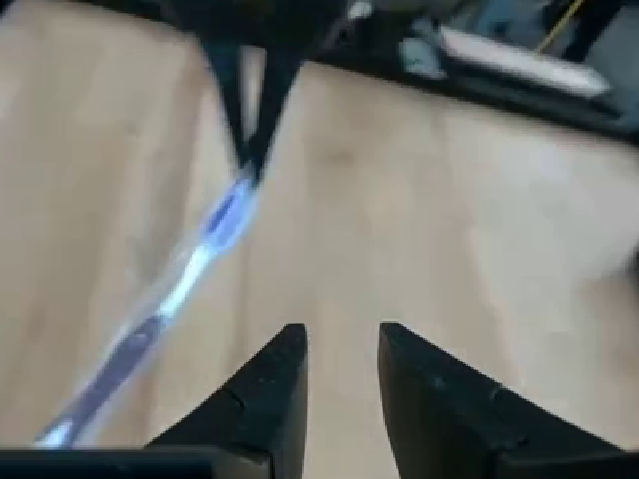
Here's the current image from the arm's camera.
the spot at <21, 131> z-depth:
14.0 in.
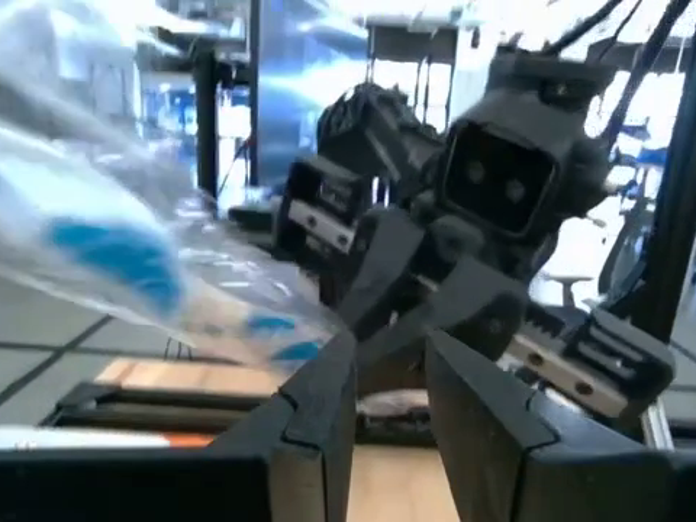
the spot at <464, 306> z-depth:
6.9 in.
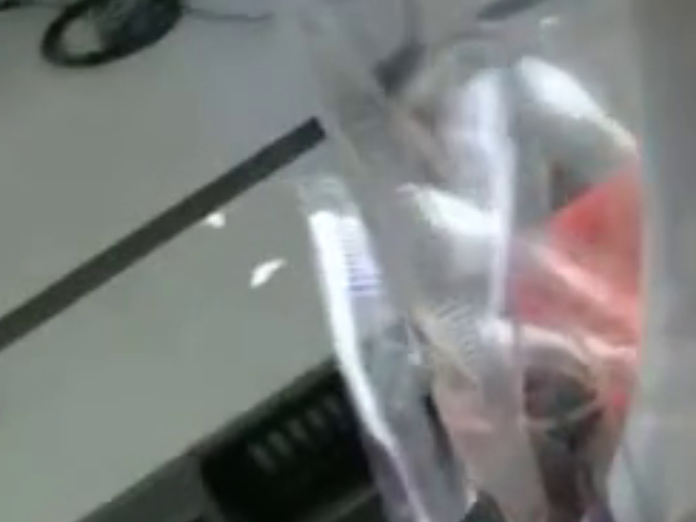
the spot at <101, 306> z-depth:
65.6 in.
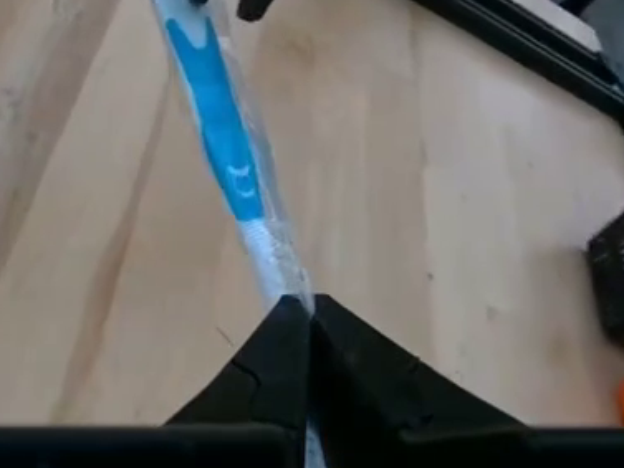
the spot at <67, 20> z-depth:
11.2 in.
